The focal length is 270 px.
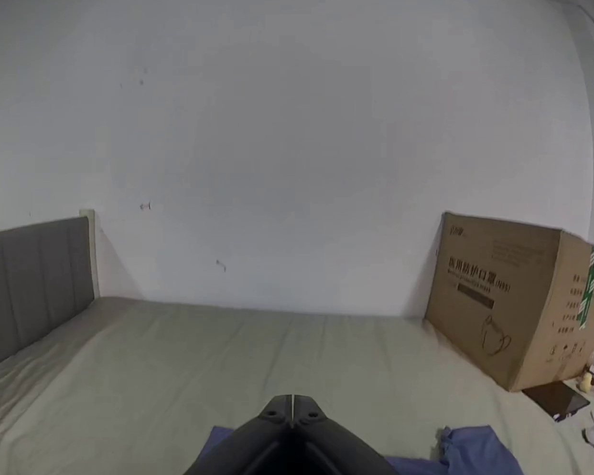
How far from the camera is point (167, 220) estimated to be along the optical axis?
39.93 inches

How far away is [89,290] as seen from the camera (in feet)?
3.01

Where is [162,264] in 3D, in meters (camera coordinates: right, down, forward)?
(-0.555, 0.098, 1.030)

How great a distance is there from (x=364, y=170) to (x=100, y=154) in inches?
43.81

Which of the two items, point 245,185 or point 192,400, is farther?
point 245,185

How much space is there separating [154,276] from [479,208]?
149.7 cm

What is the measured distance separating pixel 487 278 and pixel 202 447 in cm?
95.7

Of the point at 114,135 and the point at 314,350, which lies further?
the point at 114,135

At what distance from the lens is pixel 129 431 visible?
0.35m

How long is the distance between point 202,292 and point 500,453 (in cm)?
111.5

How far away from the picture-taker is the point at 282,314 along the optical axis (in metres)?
1.02

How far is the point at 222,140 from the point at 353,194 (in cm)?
55.1

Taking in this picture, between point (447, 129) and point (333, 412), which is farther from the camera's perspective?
point (447, 129)

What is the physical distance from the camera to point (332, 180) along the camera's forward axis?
1053 mm

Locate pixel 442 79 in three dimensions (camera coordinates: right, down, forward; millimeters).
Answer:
(658, -759, 1025)

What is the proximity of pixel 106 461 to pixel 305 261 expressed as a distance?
926 mm

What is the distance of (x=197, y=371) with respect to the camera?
1.927 ft

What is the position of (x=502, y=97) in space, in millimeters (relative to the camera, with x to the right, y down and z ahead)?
(1048, -782, 1044)

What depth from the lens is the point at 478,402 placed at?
0.52 meters

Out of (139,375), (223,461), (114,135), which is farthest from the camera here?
(114,135)

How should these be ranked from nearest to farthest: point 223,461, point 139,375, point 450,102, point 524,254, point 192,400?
point 223,461, point 192,400, point 139,375, point 524,254, point 450,102

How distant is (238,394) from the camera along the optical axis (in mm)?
522

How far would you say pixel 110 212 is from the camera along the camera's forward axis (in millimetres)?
984
